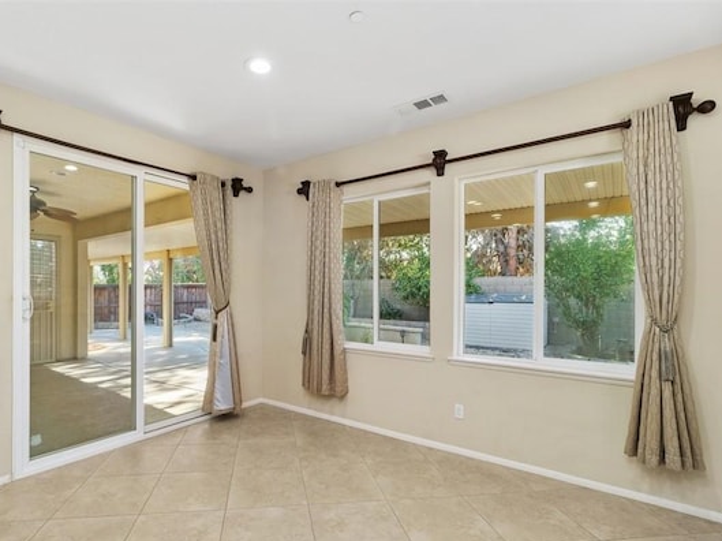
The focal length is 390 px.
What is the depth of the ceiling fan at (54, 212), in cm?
287.7
